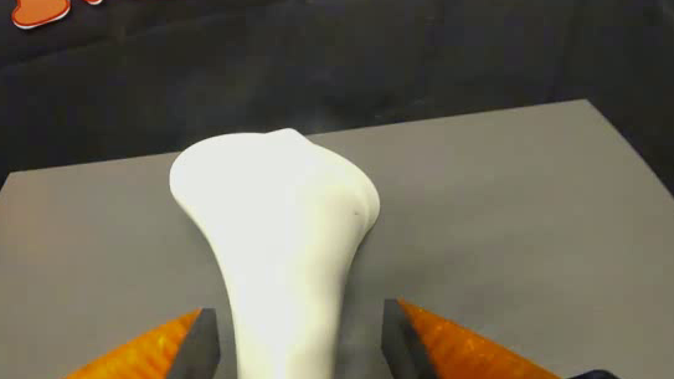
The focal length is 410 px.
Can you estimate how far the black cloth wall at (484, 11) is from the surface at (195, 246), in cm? 83.3cm
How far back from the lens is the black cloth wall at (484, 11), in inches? 30.4in
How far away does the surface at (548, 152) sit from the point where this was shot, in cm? 28.2cm
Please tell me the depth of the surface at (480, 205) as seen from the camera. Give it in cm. 25.2cm
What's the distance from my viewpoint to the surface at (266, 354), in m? 0.152m
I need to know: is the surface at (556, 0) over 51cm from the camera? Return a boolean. True
